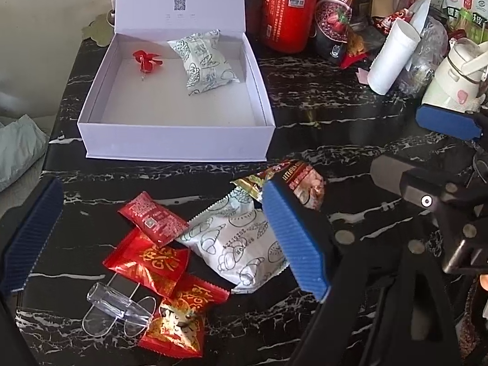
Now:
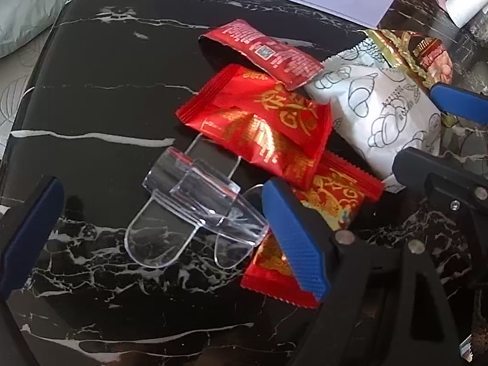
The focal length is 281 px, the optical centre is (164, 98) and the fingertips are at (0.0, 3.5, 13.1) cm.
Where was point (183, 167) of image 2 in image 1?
[103, 291]
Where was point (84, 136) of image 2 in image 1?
[59, 276]
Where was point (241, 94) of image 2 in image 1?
[136, 250]
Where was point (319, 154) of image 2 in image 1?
[179, 280]
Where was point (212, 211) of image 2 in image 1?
[121, 311]
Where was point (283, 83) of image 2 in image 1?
[156, 243]
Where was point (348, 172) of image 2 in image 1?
[204, 286]
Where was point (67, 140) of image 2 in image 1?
[51, 278]
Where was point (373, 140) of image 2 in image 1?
[220, 267]
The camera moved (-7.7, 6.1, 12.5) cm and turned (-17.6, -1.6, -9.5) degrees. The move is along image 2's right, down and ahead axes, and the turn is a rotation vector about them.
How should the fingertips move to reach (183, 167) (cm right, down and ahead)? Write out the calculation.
Same point in image 1: (103, 291)
Lens distortion: too large to triangulate
Estimated depth ≈ 12.6 cm
Right of the camera = (x - centre x) · depth / focal length = (183 - 164) · 12.6 / 281 = 0.9 cm
Down from the camera = (y - centre y) · depth / focal length = (167 - 98) · 12.6 / 281 = 3.1 cm
Offset = (right, down, depth) - fingertips = (0.9, 3.1, 12.6) - (0.0, 3.5, 13.1) = (0.9, -0.4, -0.5) cm
Between the fingers? yes
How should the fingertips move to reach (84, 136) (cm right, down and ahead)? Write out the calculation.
Same point in image 1: (59, 276)
Lens distortion: too large to triangulate
Estimated depth ≈ 14.5 cm
Right of the camera ≈ -4.3 cm
Down from the camera ≈ 2.0 cm
Offset = (right, down, depth) - fingertips = (-4.3, 2.0, 14.5) - (0.0, 3.5, 13.1) = (-4.3, -1.5, 1.4) cm
Between the fingers? no
